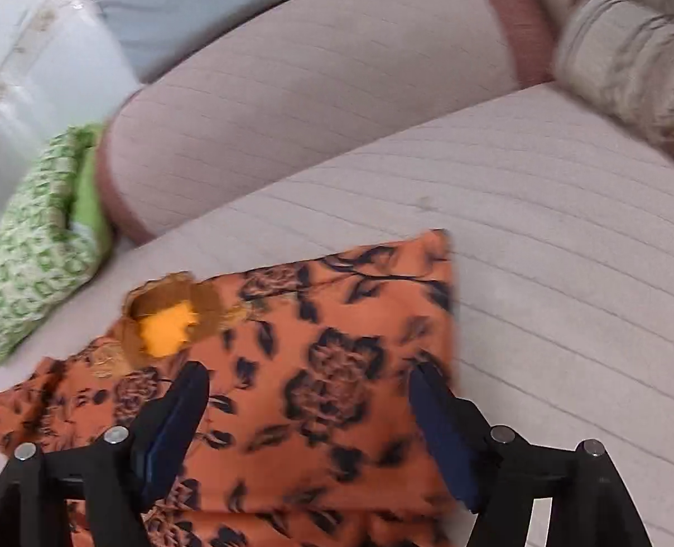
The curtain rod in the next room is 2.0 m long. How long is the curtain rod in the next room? 2.0 m
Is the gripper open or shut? The gripper is open, with a gap between its two fingers.
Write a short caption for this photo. A gripper reaches toward an orange floral garment laid out on a pale striped sofa.
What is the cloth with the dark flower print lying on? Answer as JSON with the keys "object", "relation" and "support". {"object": "cloth with dark flower print", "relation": "on", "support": "sofa seat"}
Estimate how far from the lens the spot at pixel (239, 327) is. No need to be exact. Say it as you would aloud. twenty-seven centimetres
